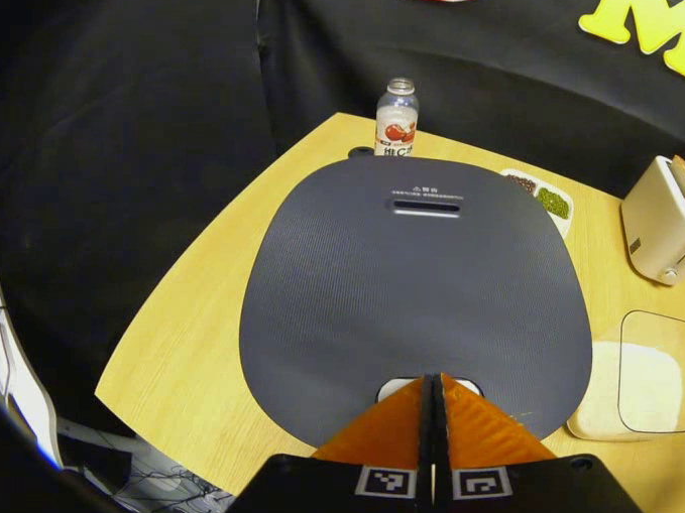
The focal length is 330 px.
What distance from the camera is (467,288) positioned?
0.161 m

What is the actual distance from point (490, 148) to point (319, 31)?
1.689ft

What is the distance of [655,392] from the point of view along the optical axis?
21.2cm

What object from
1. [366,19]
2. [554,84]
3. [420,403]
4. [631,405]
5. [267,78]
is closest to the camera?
[420,403]

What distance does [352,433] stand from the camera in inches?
3.66

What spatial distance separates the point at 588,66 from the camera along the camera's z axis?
0.375 metres

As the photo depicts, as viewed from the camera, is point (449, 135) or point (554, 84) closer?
point (554, 84)

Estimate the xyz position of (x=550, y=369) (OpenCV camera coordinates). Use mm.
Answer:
(101, 69, 130)

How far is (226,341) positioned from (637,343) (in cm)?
48.2

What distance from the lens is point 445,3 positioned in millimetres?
427

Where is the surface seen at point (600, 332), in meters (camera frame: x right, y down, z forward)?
(0.314, 0.116, 0.298)

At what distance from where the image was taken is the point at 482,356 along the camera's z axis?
141mm

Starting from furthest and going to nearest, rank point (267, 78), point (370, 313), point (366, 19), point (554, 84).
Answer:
point (267, 78) > point (366, 19) > point (554, 84) > point (370, 313)

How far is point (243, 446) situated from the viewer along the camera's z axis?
260 mm

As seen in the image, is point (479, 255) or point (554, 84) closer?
point (479, 255)

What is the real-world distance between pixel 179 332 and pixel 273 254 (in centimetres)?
24.8

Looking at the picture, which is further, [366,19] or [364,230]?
[366,19]

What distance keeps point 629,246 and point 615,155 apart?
28.5 cm

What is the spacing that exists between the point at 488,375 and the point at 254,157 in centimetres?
86.2

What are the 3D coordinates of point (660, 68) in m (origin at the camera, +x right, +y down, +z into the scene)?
(0.568, -0.435, 0.279)

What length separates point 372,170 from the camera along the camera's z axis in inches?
8.34

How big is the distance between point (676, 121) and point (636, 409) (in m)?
0.654

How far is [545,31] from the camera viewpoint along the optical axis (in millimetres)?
377
